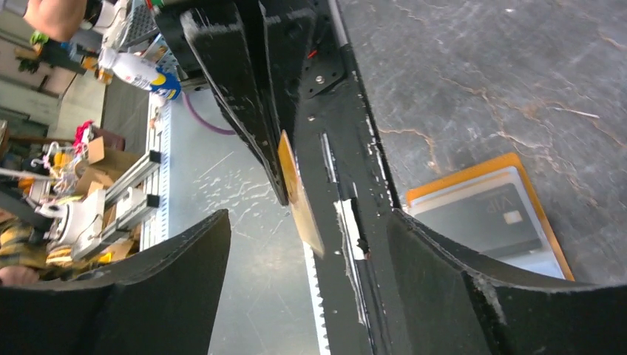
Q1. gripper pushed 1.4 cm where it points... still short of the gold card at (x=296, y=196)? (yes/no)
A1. yes

